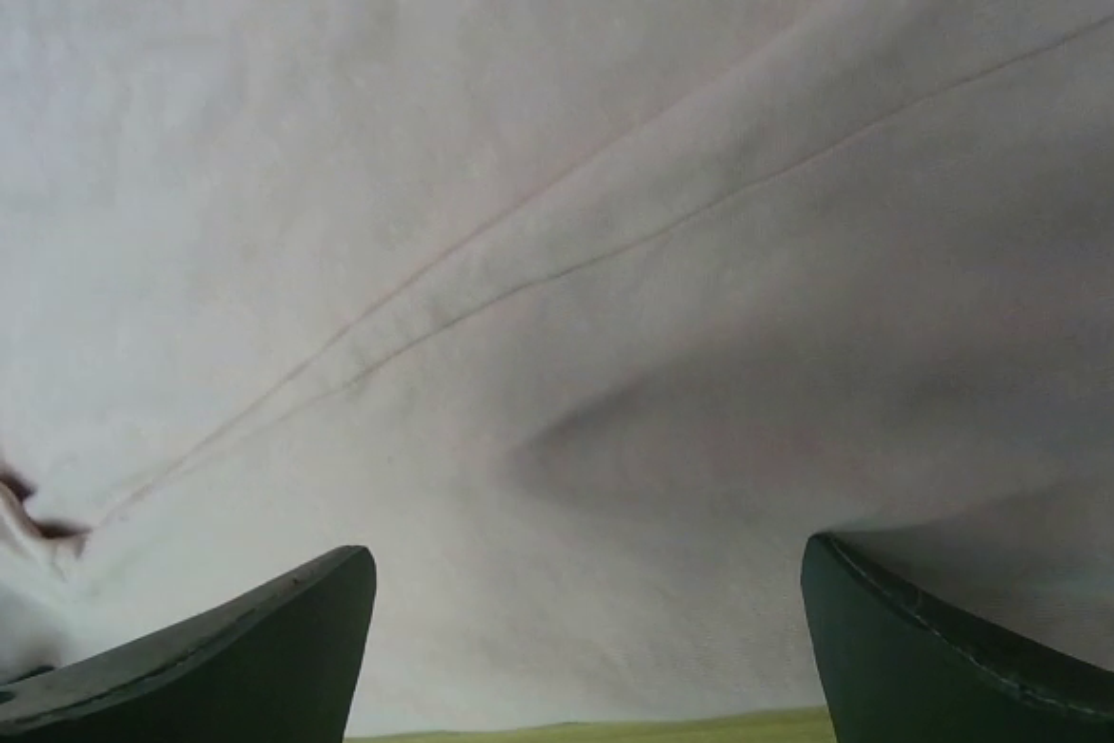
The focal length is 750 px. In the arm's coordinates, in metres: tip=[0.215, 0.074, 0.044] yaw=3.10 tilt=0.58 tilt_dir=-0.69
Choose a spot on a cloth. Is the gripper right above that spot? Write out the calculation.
Cloth: at (567, 304)
Where the gripper would land: (631, 507)
Gap right in the picture ≈ -0.013 m
Gap up in the picture ≈ 0.045 m
Picture right, in the arm's axes = (cos(yaw), sin(yaw)) = (cos(3.10), sin(3.10)) = (-0.999, 0.042)
Picture up, in the arm's axes = (-sin(yaw), cos(yaw)) = (-0.042, -0.999)
Move = gap right * picture right + gap up * picture up = -0.013 * (-0.999, 0.042) + 0.045 * (-0.042, -0.999) = (0.011, -0.046) m
Target = tip + move = (0.215, 0.074) + (0.011, -0.046) = (0.226, 0.028) m
Length of the move = sqrt(0.011^2 + (-0.046)^2) = 0.047 m
Lined up (within 0.02 m)? 0.047 >= 0.02, so no
